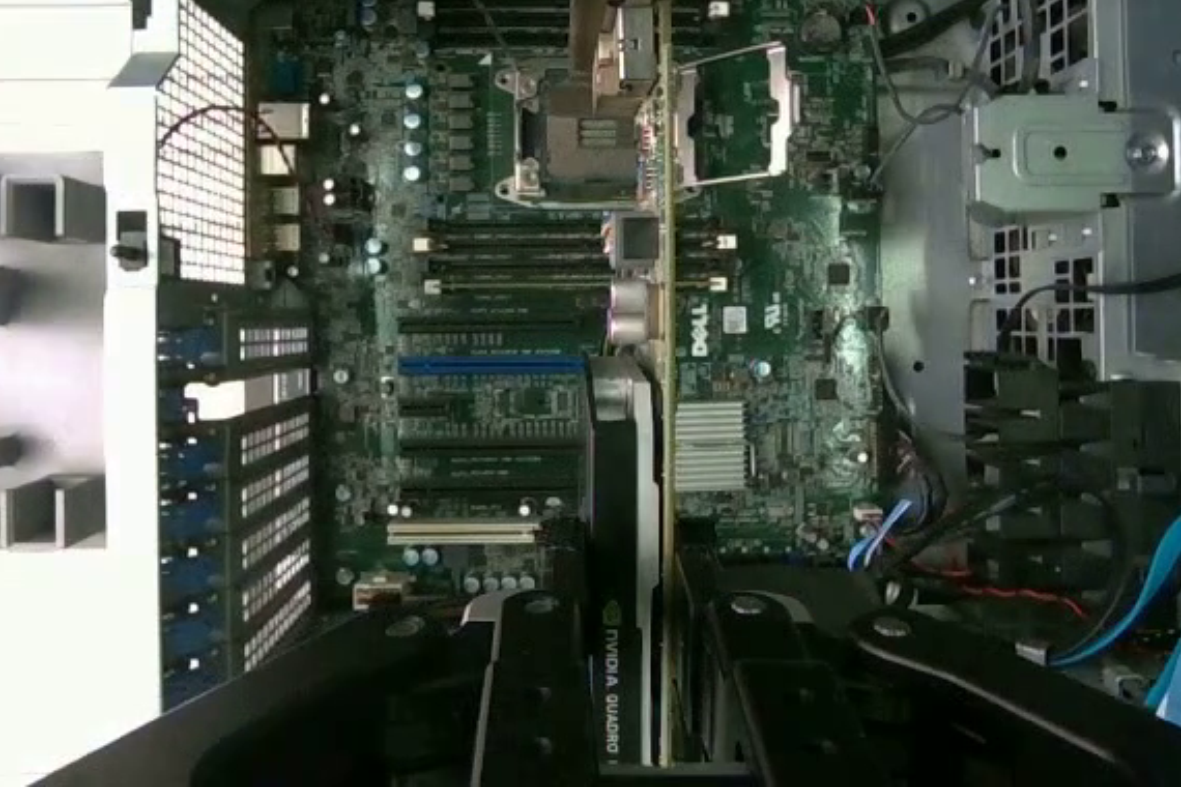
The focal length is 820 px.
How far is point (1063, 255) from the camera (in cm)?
36.6
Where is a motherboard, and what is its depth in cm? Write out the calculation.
Position in the image: (448, 228)
Opposite edges: (297, 287), (877, 262)
Span in the image = sqrt((877 - 297)**2 + (287 - 262)**2) = 581 px
Actual span ~ 29.4 cm
Depth = focal length * actual span / span in the image = 820 * 29.4 / 581 = 41.5 cm
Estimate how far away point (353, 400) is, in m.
0.411
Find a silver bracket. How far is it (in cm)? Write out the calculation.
Position in the image: (1051, 156)
Opposite edges: (1074, 96), (1074, 212)
Span in the image = 212 - 96 = 116 px
Actual span ~ 4.9 cm
Depth = focal length * actual span / span in the image = 820 * 4.9 / 116 = 34.6 cm
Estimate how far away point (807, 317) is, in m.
0.415
